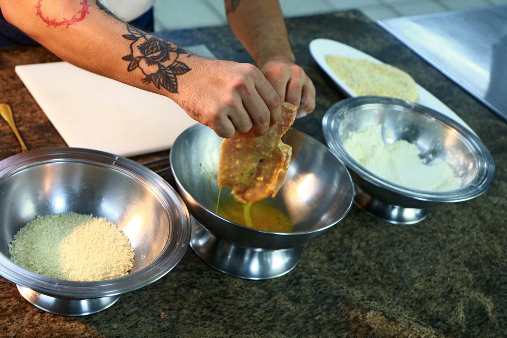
I need to know which of the stainless steel bowl near 296,197 and the white oval plate near 355,54 is farther from the camera.
a. the white oval plate
b. the stainless steel bowl
a
What distance is the surface at 187,288 from the camera at?
a. 50 inches
b. 84 inches
c. 30 inches
c
What distance separates the white cutting board near 104,110 from the camera?
a. 22 inches
b. 38 inches
b
How far from the chicken cutlet near 257,160 is the white cutting board near 104,110?
a. 24 inches
b. 5 inches
c. 11 inches
c
Is the chicken cutlet near 257,160 at a shallower depth than the bowl with flour near 406,157?
a. Yes
b. No
a
How far off is the bowl with flour near 406,157 from the surface at 187,288?
a. 63 inches
b. 32 inches
c. 16 inches
d. 8 inches
c
Estimate how far the white oval plate near 355,54 lies from the stainless steel bowl near 296,197 in the physical scene.
a. 39 inches
b. 9 inches
c. 18 inches
d. 4 inches
c
the camera and the surface at 84,244 less than 10 inches apart?
a. Yes
b. No
b
